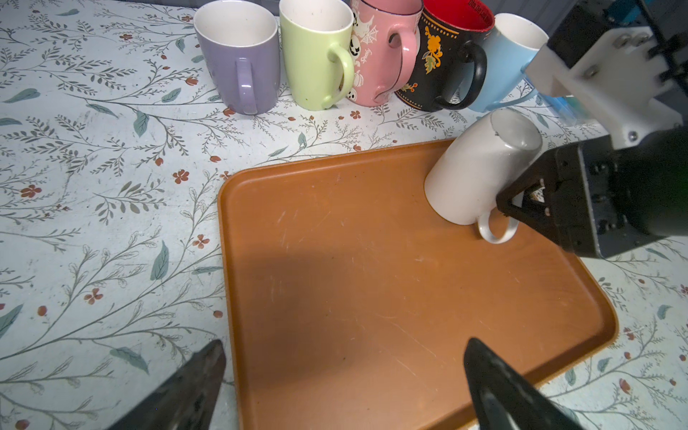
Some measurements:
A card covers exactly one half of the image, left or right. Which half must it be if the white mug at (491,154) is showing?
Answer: Left.
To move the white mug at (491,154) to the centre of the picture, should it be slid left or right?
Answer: Left.
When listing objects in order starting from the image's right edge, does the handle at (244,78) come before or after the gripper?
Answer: After.
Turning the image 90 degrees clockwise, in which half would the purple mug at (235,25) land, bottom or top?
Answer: Top.
